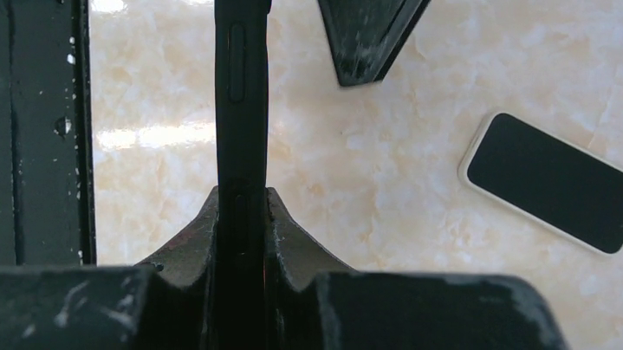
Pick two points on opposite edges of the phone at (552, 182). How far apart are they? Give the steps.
True span ~ 7.2 cm
Endpoints: (534, 218), (572, 145)
Span in pixels = sqrt((572 - 534)**2 + (218 - 145)**2) = 82 px
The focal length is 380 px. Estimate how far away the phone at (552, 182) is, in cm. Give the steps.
Depth = focal length * true span / span in pixels = 380 * 7.2 / 82 = 33.4 cm
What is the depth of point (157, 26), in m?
0.356
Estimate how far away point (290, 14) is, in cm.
35.0
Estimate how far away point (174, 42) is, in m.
0.355
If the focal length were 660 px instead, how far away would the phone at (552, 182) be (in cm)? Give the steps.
Depth = focal length * true span / span in pixels = 660 * 7.2 / 82 = 58.0 cm
